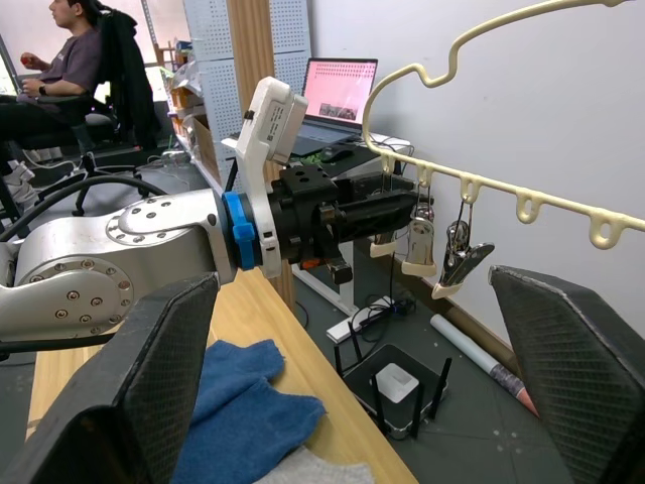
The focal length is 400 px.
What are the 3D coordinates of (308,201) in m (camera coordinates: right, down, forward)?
(-0.008, -0.023, 0.239)

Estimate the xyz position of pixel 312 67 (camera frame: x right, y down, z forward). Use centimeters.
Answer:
(-3.5, -64.5, 146.3)

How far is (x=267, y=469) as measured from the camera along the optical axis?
325 millimetres

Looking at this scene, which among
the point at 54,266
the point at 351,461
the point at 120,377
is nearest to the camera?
the point at 120,377

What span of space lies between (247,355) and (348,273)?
235 mm

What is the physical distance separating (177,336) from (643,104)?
94.2cm

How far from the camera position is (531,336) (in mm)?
87

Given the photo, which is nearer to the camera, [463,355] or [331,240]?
[331,240]

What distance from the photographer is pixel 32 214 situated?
256 millimetres

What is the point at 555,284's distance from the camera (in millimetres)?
83

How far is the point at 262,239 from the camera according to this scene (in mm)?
231

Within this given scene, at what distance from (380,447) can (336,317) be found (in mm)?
1086

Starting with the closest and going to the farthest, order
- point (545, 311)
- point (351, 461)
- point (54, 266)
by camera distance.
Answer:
point (545, 311) < point (54, 266) < point (351, 461)

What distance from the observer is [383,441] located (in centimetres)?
35.0

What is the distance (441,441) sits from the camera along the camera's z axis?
1.005 metres

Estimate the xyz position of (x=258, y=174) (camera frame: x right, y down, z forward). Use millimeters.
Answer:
(-37, -38, 229)

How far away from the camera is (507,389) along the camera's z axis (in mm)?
1119

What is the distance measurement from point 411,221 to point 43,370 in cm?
42.8

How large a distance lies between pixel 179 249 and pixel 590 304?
0.197 m

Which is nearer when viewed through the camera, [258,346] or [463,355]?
[258,346]

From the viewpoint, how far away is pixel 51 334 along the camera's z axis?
206 mm

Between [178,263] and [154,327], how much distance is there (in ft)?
0.531
